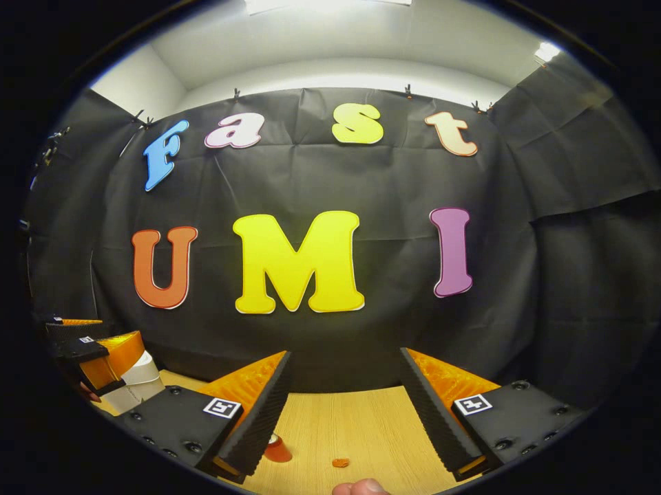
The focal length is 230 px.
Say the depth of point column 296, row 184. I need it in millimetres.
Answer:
Roughly 621 millimetres
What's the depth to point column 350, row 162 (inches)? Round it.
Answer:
Roughly 26 inches
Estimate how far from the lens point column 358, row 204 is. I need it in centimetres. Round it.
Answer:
Roughly 62 centimetres
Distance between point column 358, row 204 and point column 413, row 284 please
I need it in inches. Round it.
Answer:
Roughly 12 inches
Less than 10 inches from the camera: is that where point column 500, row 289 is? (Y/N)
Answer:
N
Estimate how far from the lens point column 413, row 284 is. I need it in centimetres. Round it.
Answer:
Roughly 57 centimetres
